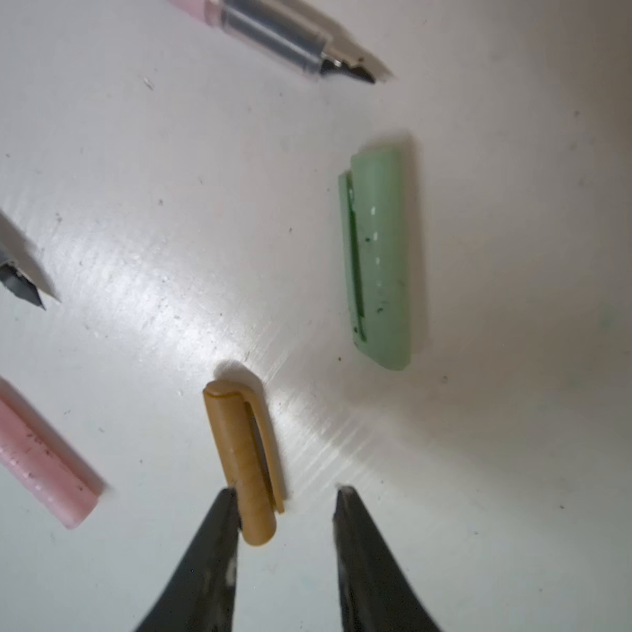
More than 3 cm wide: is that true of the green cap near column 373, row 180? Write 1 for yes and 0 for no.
0

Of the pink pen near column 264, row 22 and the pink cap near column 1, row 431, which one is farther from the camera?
pink cap

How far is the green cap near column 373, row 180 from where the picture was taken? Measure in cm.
9.2

